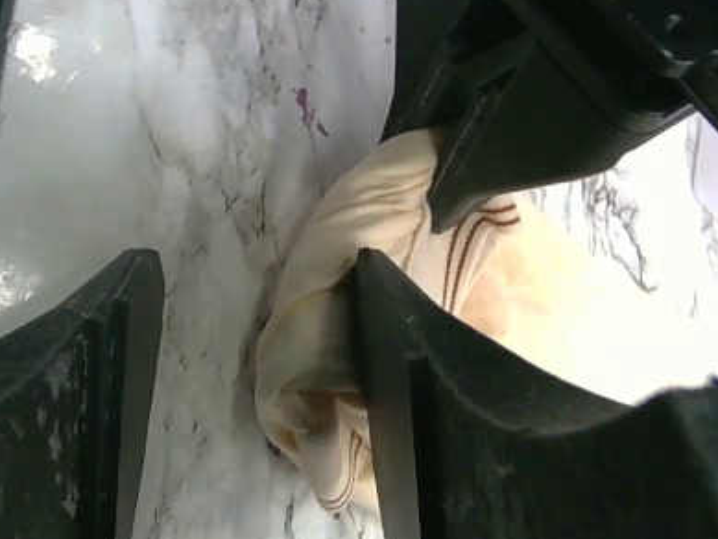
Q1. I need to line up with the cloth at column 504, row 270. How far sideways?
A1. Roughly 0.065 metres to the right.

